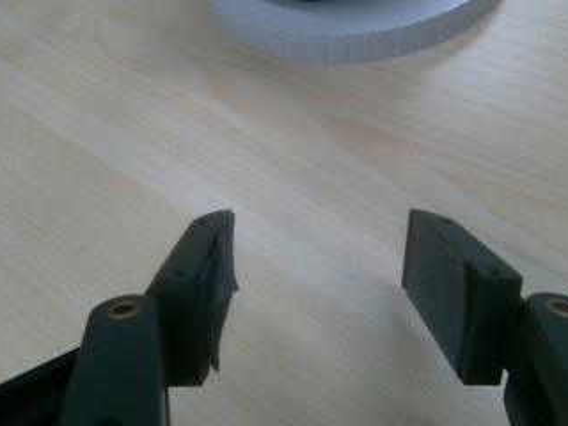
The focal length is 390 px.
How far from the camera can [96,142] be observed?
183 mm

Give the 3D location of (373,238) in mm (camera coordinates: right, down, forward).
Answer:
(32, 9, 136)

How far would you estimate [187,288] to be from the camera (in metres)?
0.067

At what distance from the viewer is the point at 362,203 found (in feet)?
0.468

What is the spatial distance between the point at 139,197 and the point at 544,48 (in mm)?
180

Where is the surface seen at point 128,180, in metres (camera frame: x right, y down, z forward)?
(-0.068, -0.014, 0.169)

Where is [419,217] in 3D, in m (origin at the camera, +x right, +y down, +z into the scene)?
(0.033, 0.001, 0.093)

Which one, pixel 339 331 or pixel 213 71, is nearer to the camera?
pixel 339 331

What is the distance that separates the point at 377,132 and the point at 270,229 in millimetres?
59

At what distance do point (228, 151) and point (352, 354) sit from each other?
9.5 centimetres

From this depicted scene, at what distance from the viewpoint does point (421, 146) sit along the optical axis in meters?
0.149

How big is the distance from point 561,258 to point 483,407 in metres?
0.054

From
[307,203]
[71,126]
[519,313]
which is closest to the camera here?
[519,313]

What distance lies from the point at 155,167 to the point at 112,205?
0.078 feet

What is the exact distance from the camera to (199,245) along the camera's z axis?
8.0cm

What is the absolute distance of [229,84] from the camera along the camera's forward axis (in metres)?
0.183

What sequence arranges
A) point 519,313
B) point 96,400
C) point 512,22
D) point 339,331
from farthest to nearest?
point 512,22
point 339,331
point 519,313
point 96,400

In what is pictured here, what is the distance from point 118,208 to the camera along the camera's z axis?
163 mm

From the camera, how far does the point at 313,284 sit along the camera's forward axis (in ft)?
0.435

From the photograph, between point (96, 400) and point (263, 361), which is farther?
point (263, 361)

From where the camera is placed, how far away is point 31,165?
7.25 inches

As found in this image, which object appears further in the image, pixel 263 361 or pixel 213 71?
pixel 213 71

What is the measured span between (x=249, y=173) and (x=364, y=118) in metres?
0.053
